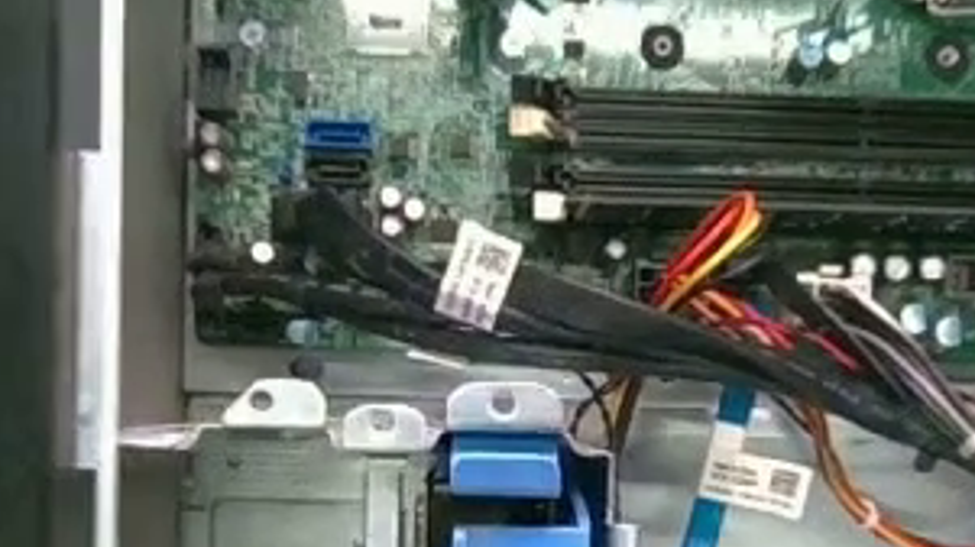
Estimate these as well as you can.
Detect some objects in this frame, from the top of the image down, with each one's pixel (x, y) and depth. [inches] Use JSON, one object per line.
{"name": "silver metal bracket", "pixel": [267, 402], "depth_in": 7.7}
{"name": "silver metal bracket", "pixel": [474, 406], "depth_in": 7.6}
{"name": "silver metal bracket", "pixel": [370, 428], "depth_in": 7.6}
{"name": "blue plastic latch", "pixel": [481, 464], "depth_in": 7.5}

